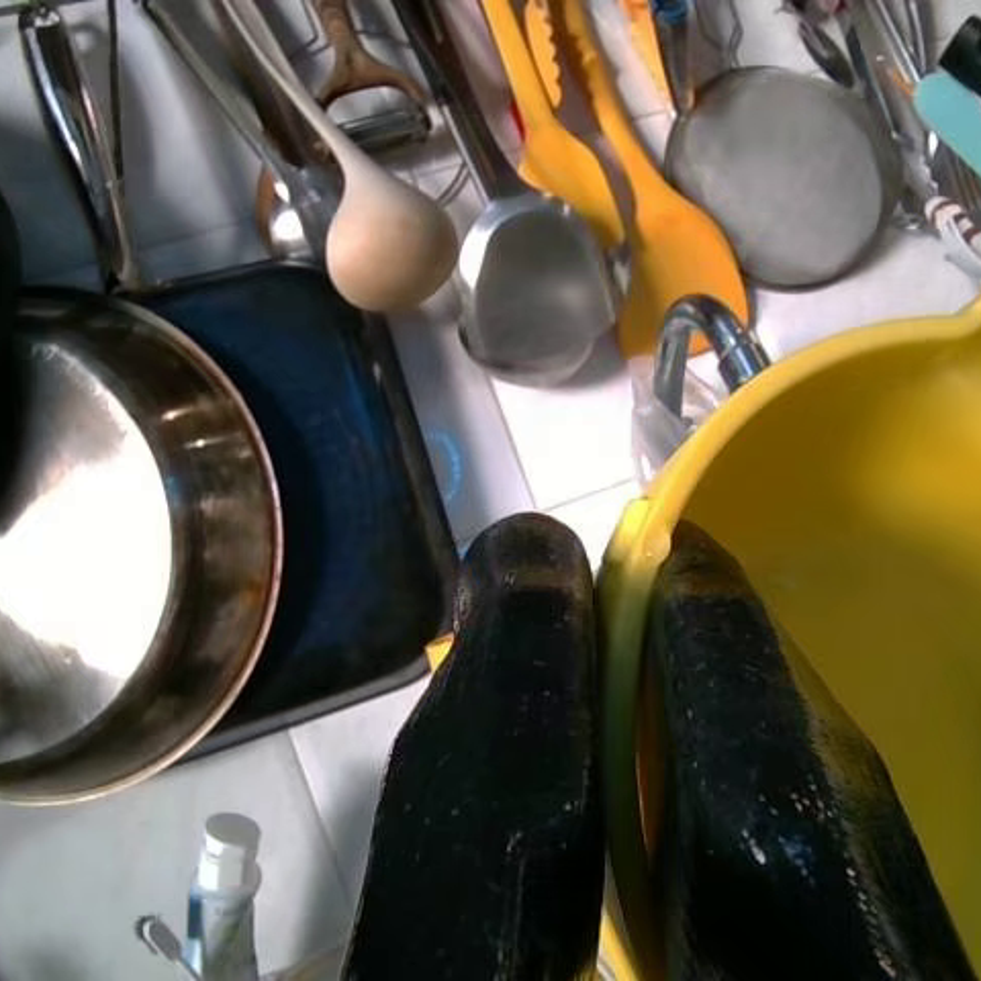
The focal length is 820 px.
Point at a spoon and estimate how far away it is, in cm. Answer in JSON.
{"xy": [391, 246], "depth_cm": 44.6}
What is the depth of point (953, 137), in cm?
40.5
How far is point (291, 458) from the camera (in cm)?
45.4
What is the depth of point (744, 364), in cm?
36.0
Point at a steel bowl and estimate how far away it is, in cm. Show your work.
Pixel: (80, 556)
Edges: (80, 295), (80, 798)
Span in pixels = 798 - 295 = 503 px
Physical span ≈ 26.3 cm
Depth = focal length × physical span / span in pixels = 820 × 26.3 / 503 = 42.9 cm
